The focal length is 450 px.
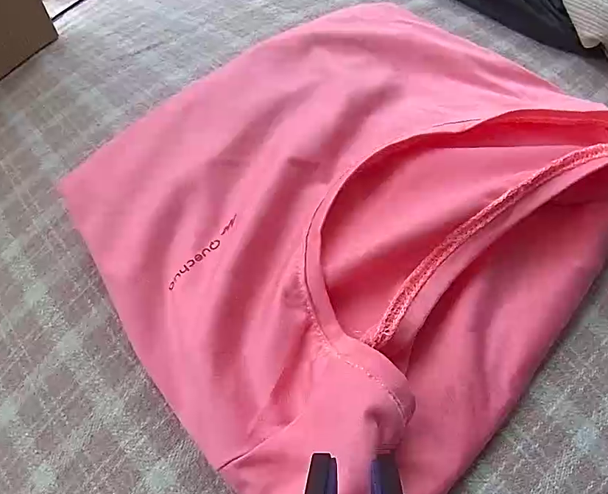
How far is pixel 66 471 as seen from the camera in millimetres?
164

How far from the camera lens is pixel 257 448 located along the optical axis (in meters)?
0.147

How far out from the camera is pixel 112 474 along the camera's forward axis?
16.3cm

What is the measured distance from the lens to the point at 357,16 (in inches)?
10.81

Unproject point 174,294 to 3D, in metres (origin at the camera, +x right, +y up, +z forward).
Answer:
(-0.056, -0.018, 0.188)

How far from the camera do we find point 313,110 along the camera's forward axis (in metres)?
0.226

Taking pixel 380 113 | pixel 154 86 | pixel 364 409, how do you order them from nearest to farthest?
pixel 364 409 → pixel 380 113 → pixel 154 86

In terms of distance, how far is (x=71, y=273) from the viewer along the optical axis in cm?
21.3

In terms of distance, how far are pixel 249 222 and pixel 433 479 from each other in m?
0.129

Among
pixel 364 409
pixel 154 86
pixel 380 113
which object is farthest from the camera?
pixel 154 86

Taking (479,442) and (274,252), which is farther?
(274,252)

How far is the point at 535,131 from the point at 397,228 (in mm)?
86

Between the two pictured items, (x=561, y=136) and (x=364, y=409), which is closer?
(x=364, y=409)

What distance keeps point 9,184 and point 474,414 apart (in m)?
0.298

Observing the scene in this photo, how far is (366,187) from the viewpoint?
0.638 feet

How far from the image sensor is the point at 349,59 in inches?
9.84

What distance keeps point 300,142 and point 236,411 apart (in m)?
0.125

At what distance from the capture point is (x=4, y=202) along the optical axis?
0.801 feet

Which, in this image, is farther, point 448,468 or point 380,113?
point 380,113

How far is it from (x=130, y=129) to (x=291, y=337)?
0.518ft

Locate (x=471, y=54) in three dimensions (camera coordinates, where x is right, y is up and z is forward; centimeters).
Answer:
(9.3, 11.9, 24.0)

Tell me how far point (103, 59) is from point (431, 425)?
336mm

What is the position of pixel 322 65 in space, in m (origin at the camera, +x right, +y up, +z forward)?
(0.008, 0.106, 0.248)
